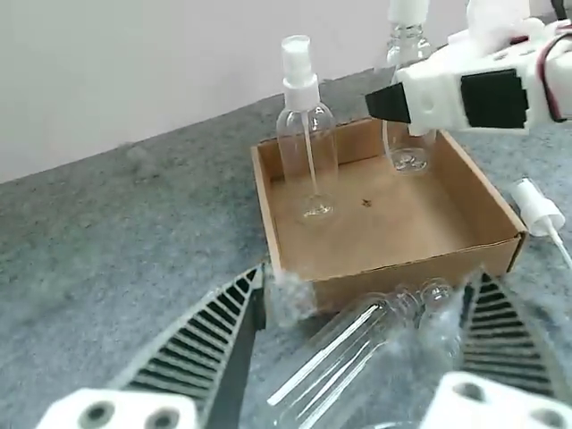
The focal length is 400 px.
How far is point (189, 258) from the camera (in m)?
0.320
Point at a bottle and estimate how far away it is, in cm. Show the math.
Position in the image: (307, 122)
Edges: (276, 128), (334, 125)
Size in pixels = √((334 − 276)² + (128 − 125)²) = 58 px
Actual size ≈ 4.0 cm
Depth = focal length × actual size ÷ size in pixels = 400 × 4.0 ÷ 58 = 27.6 cm
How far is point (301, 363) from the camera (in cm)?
24.6
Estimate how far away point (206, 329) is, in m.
0.101
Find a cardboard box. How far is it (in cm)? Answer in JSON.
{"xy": [441, 222], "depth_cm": 30.6}
